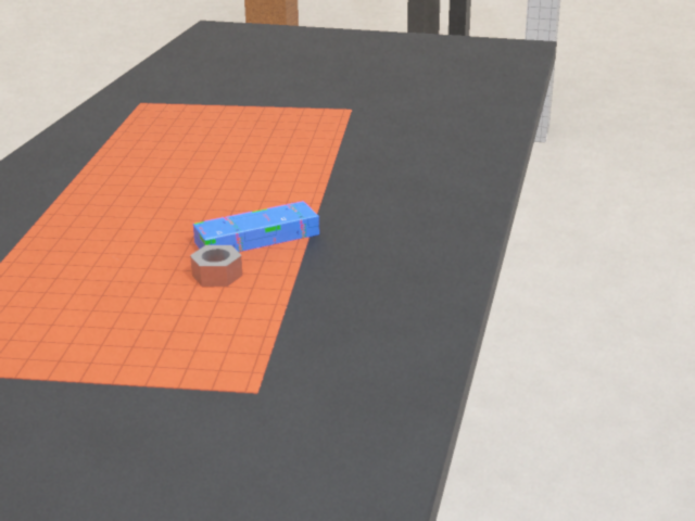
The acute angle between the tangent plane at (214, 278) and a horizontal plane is 90°.
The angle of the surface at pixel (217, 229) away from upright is 90°.
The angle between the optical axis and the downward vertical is 62°.
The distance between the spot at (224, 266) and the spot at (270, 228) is 8 cm.
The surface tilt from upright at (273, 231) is 1°.
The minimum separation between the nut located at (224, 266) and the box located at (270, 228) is 1 cm.
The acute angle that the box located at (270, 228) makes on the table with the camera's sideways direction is 25°.
